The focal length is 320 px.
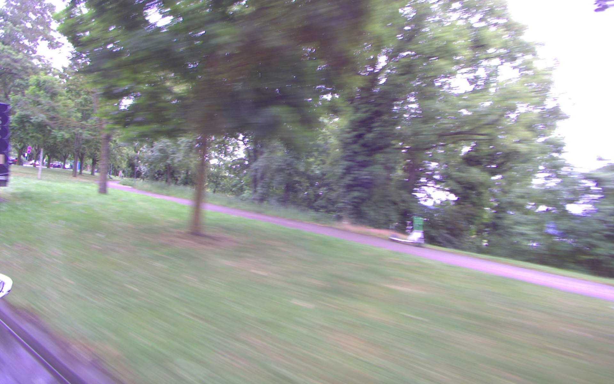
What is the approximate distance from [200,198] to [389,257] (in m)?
4.71

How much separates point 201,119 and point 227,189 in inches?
1681

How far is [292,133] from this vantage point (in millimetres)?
5641

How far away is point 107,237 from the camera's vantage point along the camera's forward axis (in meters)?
6.22

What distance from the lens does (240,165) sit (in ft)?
82.3

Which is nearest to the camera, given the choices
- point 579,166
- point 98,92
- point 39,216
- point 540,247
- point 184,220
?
point 98,92

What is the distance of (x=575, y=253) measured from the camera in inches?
582

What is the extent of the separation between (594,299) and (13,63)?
20.6 m

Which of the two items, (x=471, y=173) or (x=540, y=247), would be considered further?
(x=471, y=173)

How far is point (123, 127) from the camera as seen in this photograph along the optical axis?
24.1 feet

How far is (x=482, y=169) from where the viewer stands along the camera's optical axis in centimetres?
2144

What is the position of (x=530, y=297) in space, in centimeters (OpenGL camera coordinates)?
(385, -161, -548)

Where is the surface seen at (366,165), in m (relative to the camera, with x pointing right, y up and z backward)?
(2.78, 1.64, -15.20)

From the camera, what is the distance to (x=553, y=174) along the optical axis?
14501mm

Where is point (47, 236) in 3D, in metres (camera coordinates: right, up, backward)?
(-4.91, -0.64, -5.94)

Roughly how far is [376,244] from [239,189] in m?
37.2

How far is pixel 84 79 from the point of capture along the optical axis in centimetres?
487

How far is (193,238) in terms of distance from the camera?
264 inches

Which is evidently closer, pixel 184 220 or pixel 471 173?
pixel 184 220

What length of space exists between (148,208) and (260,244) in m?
6.16

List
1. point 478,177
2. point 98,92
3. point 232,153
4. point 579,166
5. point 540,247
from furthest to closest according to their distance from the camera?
point 232,153 > point 478,177 > point 579,166 > point 540,247 > point 98,92

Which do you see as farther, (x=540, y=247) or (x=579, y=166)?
(x=579, y=166)

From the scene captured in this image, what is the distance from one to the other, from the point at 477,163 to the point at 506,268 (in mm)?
15119
